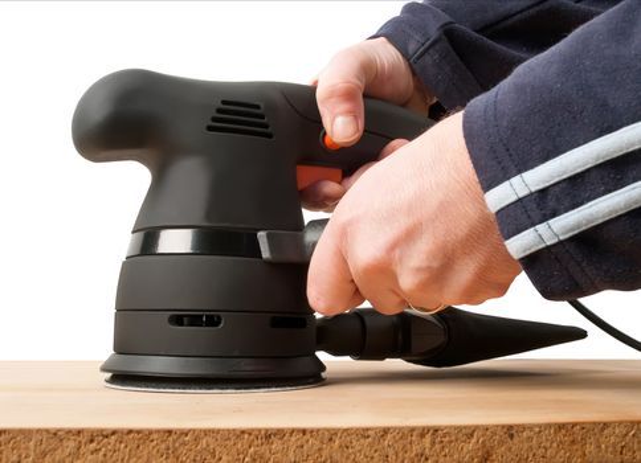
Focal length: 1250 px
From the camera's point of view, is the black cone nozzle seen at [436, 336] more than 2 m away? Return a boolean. False
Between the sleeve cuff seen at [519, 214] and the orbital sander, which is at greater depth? The orbital sander.
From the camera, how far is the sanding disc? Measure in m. ~0.721 m.
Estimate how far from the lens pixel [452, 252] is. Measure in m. ~0.637 m.
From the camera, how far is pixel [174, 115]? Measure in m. ~0.750 m.
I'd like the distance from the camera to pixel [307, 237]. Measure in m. ~0.761 m.
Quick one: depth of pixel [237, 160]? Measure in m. ~0.754 m.
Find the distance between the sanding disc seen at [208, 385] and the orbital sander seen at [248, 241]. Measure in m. ~0.089 m.
